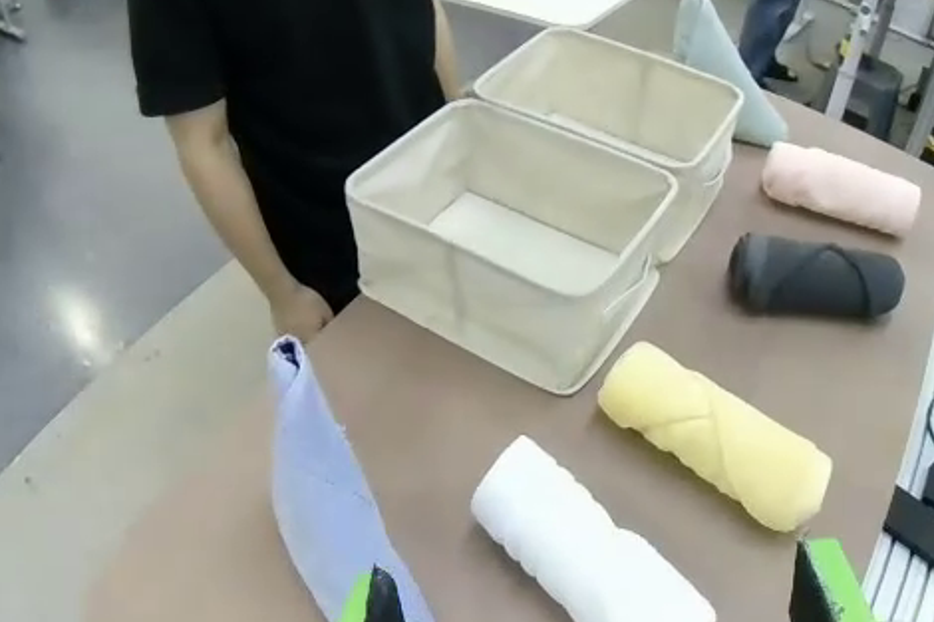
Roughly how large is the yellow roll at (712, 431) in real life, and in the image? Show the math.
Physical size ≈ 22.2 cm
Endpoints: (614, 364), (819, 505)
Size in pixels = √((819 − 614)² + (505 − 364)²) = 249 px
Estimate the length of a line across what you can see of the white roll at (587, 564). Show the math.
Physical size ≈ 7.6 cm
Endpoints: (554, 598), (623, 529)
Size in pixels = √((623 − 554)² + (598 − 529)²) = 98 px
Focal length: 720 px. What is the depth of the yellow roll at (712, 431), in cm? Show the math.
Depth = focal length × physical size ÷ size in pixels = 720 × 22.2 ÷ 249 = 64.2 cm
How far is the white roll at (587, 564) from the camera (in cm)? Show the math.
Depth = focal length × physical size ÷ size in pixels = 720 × 7.6 ÷ 98 = 55.8 cm
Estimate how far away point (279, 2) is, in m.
0.68
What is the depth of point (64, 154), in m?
2.44
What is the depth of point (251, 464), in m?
0.65
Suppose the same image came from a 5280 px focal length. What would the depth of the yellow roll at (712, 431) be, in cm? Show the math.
Depth = focal length × physical size ÷ size in pixels = 5280 × 22.2 ÷ 249 = 470.7 cm
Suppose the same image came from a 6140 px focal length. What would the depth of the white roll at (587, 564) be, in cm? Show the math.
Depth = focal length × physical size ÷ size in pixels = 6140 × 7.6 ÷ 98 = 476.2 cm
